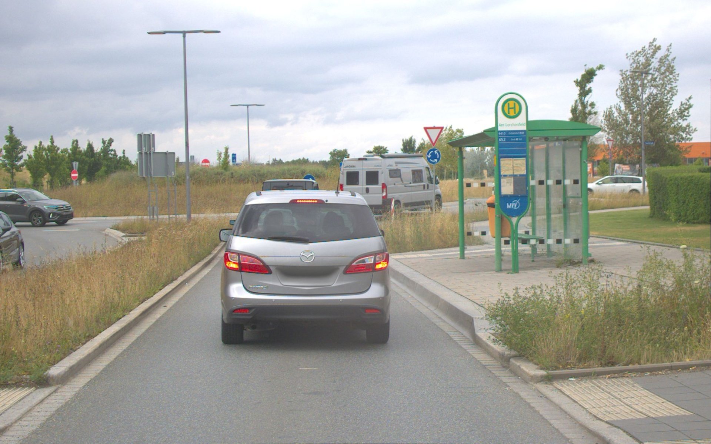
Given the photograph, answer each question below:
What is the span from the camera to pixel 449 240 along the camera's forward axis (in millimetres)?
31647

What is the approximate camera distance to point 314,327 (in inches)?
501

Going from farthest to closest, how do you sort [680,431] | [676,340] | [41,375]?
[676,340] → [41,375] → [680,431]

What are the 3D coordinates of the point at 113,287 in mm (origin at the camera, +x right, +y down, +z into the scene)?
(-3152, 917, 16718)

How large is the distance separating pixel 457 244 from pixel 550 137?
10.5 metres

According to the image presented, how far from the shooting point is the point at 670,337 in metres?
10.7

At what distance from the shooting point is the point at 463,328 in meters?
15.1

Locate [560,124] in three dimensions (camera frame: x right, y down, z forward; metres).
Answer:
(3.45, -1.53, 21.15)

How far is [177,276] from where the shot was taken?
21826 millimetres

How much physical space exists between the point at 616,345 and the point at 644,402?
152 centimetres

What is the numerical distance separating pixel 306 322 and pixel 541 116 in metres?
9.98

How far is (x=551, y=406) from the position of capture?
9.33 metres

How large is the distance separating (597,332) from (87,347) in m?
4.79

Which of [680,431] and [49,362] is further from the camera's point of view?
[49,362]

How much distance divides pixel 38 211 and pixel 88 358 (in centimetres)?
4143

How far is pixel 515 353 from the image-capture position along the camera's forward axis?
11730 mm

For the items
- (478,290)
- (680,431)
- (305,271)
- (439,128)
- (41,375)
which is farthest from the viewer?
(439,128)

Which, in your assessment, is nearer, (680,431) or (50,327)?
(680,431)

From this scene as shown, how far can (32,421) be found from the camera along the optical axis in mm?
8613

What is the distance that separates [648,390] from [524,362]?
1.80 metres

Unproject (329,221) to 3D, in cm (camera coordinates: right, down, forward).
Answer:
(-24, 4, 1249)

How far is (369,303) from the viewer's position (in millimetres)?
12153

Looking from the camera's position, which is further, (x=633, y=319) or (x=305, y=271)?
(x=305, y=271)
